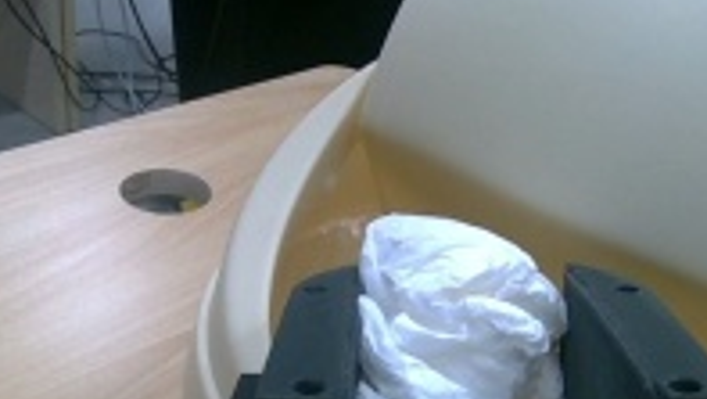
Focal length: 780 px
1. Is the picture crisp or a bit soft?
A bit soft and blurry.
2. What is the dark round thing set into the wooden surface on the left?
It is a round hole in the tabletop, like the kind used for passing cables through.
3. How far into the scene is the point at (5, 271), counting from the camera? I need it in centimetres. Round it. Write numbers in words.
Thirty-five centimetres
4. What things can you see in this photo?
I can see a crumpled white wad between two dark gripper jaws, a cream-coloured container, a wooden tabletop with a round hole, and some cables in the background.
5. Quick one: depth of the spot seen at (701, 73)? I need it in centimetres. Round it. Write numbers in words.
Eleven centimetres
6. The point at (497, 210) — depth? I need it in centimetres. Round it. Write numbers in words.
Twelve centimetres
